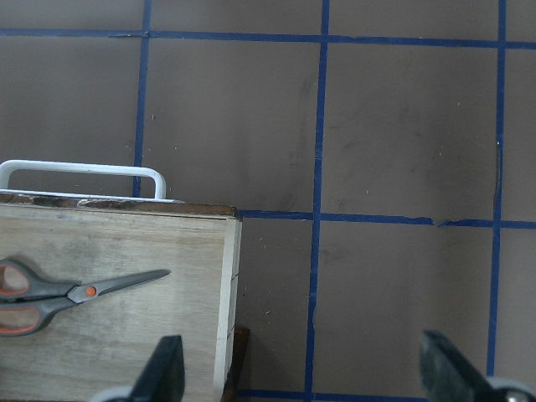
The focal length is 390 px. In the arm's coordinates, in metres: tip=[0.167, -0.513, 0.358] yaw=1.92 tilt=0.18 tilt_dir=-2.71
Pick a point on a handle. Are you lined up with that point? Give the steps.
Handle: at (27, 317)
Going straight down, the gripper lands at: (286, 266)
Error right in the picture: about -0.269 m
Error up in the picture: about -0.038 m
Picture right, in the arm's axes = (cos(yaw), sin(yaw)) = (cos(1.92), sin(1.92)) = (-0.342, 0.940)
Picture up, in the arm's axes = (-sin(yaw), cos(yaw)) = (-0.940, -0.342)
Move = error right * picture right + error up * picture up = -0.269 * (-0.342, 0.940) + (-0.038) * (-0.940, -0.342) = (0.128, -0.240) m
New position = tip + move = (0.167, -0.513) + (0.128, -0.240) = (0.295, -0.753) m
Distance to move = sqrt(0.128^2 + (-0.240)^2) = 0.272 m
Lined up (within 0.02 m)? 0.272 >= 0.02, so no
